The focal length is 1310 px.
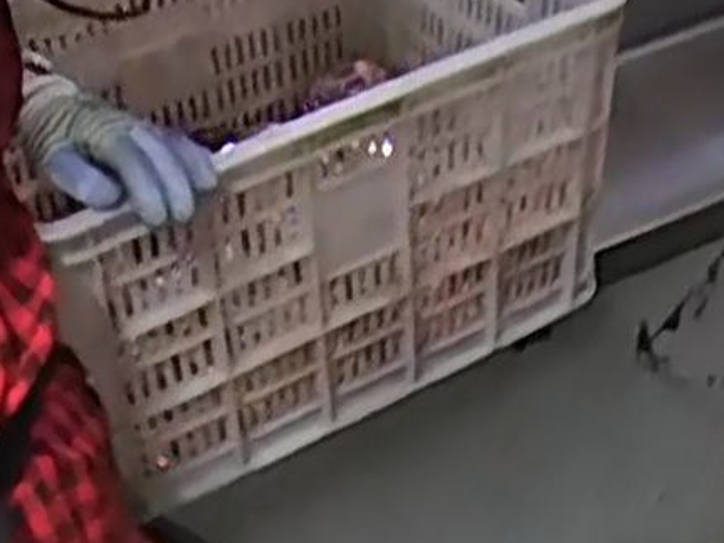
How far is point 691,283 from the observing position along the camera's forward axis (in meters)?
1.17

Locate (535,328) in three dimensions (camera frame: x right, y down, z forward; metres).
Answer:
(0.138, 0.046, 1.065)

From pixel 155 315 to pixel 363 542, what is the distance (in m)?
0.40

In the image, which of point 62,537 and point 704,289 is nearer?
point 62,537

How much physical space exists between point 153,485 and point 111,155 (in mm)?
274

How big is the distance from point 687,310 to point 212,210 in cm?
51.6

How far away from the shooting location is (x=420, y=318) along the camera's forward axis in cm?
101.8

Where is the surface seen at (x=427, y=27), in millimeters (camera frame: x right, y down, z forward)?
(56, -212, 1167)

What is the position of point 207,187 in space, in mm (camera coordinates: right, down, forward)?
(-98, -53, 827)

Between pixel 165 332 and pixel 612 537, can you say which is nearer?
pixel 165 332

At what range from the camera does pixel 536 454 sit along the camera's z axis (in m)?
1.23

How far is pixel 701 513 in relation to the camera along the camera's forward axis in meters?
1.40

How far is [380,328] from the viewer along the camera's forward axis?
1.00m

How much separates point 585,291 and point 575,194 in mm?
91

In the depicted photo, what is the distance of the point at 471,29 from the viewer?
111.3 cm

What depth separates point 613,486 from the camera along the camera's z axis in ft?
4.33

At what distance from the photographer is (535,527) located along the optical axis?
1305 millimetres

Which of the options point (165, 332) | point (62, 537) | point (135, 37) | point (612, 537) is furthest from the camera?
point (612, 537)

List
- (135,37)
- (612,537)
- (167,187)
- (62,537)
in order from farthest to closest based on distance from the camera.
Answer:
(612,537) → (135,37) → (167,187) → (62,537)

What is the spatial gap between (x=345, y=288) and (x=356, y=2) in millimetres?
380

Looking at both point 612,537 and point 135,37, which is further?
point 612,537

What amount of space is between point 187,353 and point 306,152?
16.9 centimetres

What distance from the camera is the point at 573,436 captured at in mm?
1244
